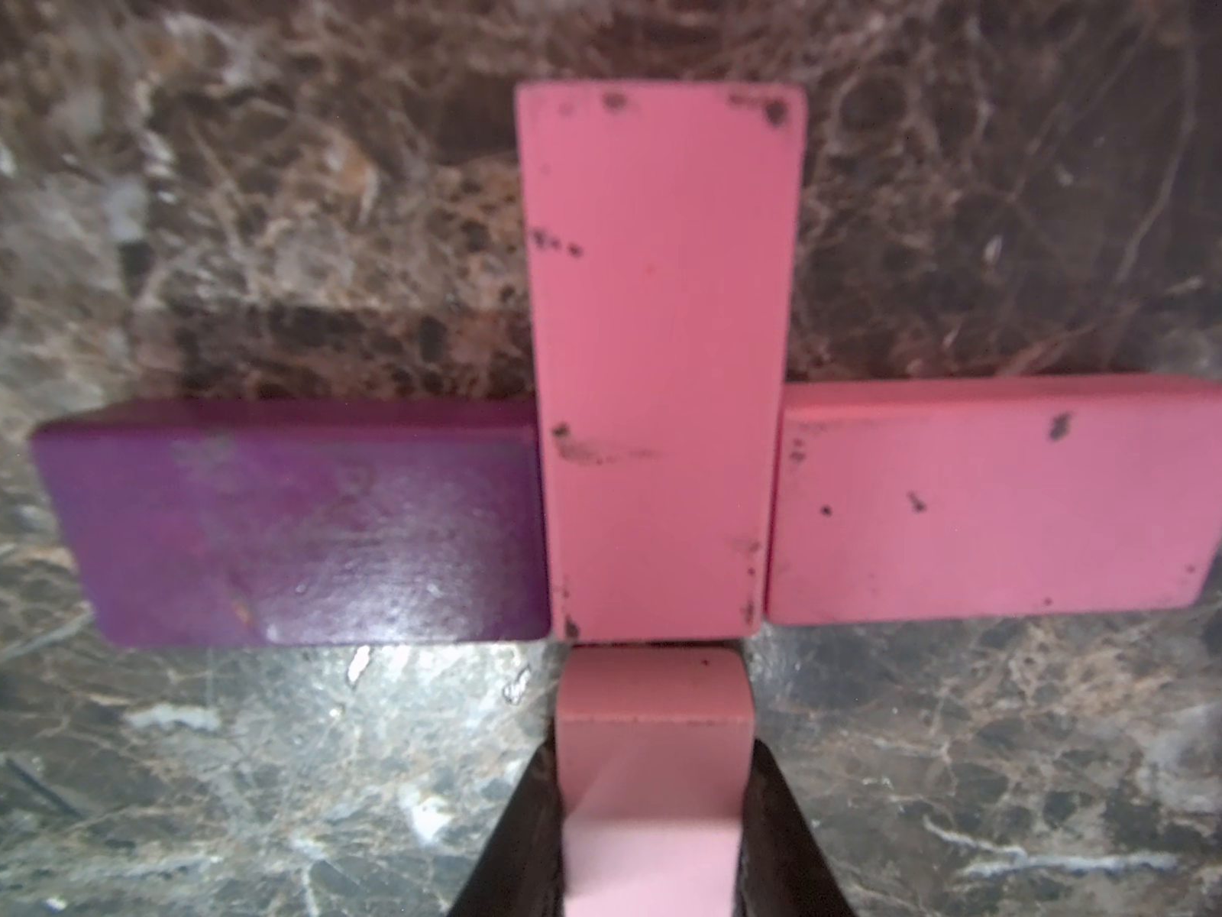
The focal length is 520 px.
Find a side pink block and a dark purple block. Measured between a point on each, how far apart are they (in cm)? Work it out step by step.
Side pink block: pixel (968, 498), depth ~ 6.6 cm
Dark purple block: pixel (266, 523), depth ~ 6.4 cm
Gap in the image plane ~ 8.9 cm
Depth gap = 6.6 - 6.4 = 0.2 cm
Total distance = sqrt(gap in the image plane**2 + depth gap**2) = sqrt(8.9**2 + 0.2**2) = 8.9 cm
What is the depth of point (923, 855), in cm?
10.9
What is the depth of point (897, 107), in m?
0.064
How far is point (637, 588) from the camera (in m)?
0.069
